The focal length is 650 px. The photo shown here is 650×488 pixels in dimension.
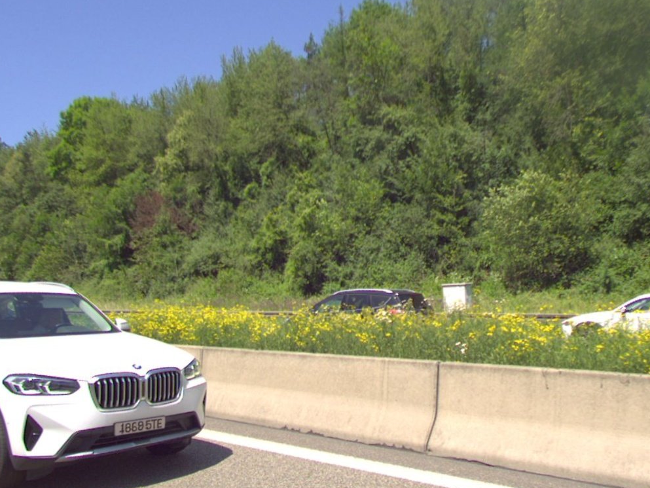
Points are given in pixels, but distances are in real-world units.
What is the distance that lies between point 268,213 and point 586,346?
4674 cm

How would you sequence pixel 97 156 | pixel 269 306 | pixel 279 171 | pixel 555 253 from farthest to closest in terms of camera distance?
1. pixel 97 156
2. pixel 279 171
3. pixel 269 306
4. pixel 555 253

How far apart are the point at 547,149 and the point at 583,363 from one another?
1408 inches

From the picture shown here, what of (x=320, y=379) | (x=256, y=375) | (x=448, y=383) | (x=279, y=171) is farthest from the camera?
(x=279, y=171)

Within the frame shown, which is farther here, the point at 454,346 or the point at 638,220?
the point at 638,220

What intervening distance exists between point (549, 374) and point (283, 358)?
3.06 meters

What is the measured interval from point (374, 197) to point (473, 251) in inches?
327

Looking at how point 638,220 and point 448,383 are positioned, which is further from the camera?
point 638,220

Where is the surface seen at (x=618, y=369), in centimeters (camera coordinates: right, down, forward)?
(237, 99, 528)

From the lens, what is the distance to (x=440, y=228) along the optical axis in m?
39.2

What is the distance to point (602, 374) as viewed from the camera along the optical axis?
521cm

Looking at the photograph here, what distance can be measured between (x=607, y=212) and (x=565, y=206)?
89.1 inches

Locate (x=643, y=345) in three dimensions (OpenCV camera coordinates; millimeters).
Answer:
(2627, 818, 5400)

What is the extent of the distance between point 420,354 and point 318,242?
35.8m

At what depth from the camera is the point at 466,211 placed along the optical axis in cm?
3991

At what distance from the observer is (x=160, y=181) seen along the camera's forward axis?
221 feet

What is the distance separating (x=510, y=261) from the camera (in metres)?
32.5

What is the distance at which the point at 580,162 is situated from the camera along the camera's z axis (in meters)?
38.0

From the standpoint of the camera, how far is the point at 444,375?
6.08 meters

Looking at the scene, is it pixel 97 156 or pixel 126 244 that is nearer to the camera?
pixel 126 244

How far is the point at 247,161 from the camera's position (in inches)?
2604

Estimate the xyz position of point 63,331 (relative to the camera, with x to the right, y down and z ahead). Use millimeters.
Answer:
(-2969, 967, 7285)

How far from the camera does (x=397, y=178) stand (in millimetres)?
42619
